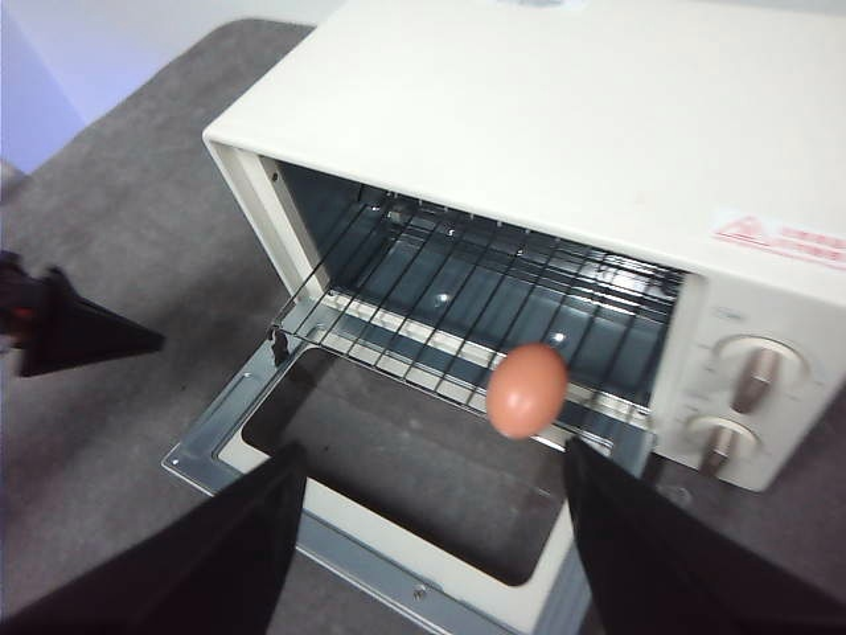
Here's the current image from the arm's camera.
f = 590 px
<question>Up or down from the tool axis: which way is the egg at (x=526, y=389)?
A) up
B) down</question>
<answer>B) down</answer>
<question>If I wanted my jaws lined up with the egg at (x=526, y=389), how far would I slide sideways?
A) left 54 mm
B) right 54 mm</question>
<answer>B) right 54 mm</answer>
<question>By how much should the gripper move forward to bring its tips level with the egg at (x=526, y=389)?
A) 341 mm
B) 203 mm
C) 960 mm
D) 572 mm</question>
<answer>B) 203 mm</answer>
